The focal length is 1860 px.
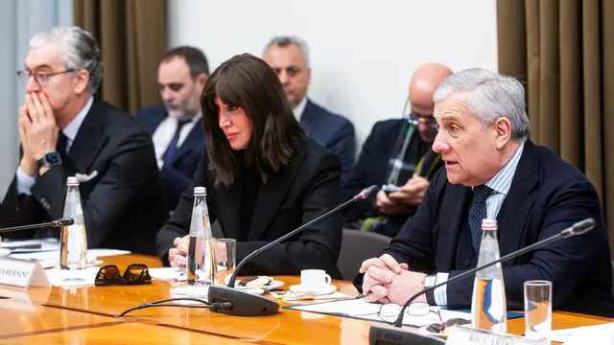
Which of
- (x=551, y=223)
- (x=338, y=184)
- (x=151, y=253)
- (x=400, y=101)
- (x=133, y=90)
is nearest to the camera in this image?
(x=551, y=223)

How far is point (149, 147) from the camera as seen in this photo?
26.0 ft

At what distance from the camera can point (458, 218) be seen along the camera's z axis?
5463mm

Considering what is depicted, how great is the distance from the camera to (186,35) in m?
11.4

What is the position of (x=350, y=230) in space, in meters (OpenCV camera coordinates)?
(0.16, 0.21, 6.81)

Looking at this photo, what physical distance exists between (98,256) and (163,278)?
107 cm

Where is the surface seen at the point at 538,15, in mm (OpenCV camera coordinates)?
(975, -660, 7817)

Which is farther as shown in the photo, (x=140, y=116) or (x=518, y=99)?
(x=140, y=116)

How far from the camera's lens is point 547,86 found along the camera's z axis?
775cm

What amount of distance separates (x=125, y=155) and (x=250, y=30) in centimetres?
316

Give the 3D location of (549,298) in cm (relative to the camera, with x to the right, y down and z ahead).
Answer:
(48, 25, 371)

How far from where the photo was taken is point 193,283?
5222 millimetres

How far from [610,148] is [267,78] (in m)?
1.67

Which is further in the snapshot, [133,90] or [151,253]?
[133,90]

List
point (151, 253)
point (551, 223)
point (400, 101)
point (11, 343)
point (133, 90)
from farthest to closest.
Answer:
point (133, 90)
point (400, 101)
point (151, 253)
point (551, 223)
point (11, 343)

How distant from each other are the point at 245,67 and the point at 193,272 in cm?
156

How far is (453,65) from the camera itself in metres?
9.19

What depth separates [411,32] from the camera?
9.46 m

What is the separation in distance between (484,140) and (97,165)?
285 centimetres

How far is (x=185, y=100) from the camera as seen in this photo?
10.8m

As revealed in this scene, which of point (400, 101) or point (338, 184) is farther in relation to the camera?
point (400, 101)

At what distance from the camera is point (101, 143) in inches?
308

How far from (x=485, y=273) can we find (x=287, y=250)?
2.58m
